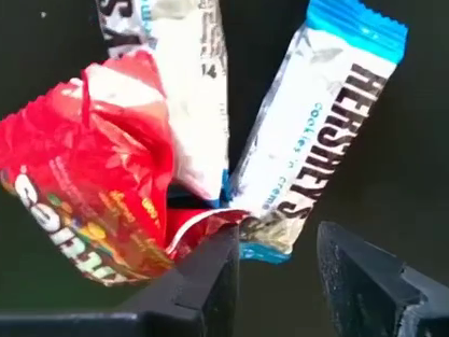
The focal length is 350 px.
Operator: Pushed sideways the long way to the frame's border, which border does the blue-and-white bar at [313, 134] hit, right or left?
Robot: left
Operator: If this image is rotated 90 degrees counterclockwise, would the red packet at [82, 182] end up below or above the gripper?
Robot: below
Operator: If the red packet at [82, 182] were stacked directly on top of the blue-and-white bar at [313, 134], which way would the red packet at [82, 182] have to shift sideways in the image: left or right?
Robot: right
